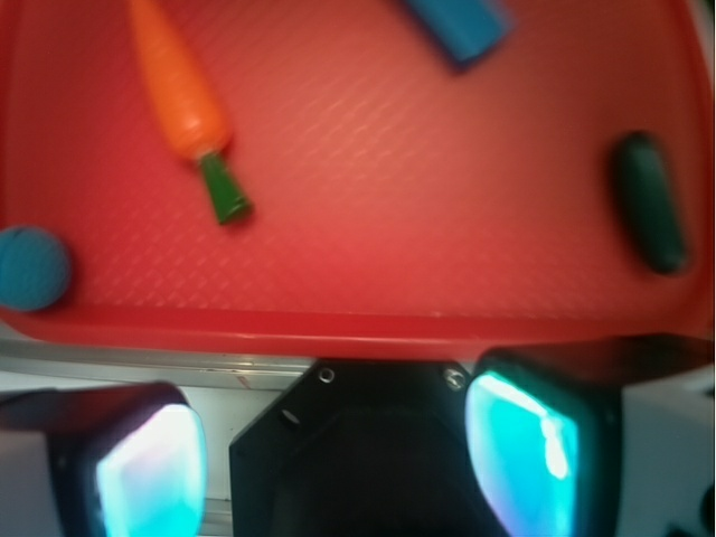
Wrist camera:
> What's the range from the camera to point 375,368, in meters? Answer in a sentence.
Relative to the camera, point 375,368 sits at a depth of 0.166 m.
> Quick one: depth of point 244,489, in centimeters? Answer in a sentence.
The z-distance from the camera to point 244,489 is 16.9 cm.
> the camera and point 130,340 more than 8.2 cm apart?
yes
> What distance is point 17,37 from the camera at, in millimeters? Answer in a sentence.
Looking through the camera, point 17,37 is about 173 mm away.
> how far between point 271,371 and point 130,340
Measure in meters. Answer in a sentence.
The Euclidean distance from point 271,371 to point 130,340 measures 0.069 m.
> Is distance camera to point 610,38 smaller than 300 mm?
yes
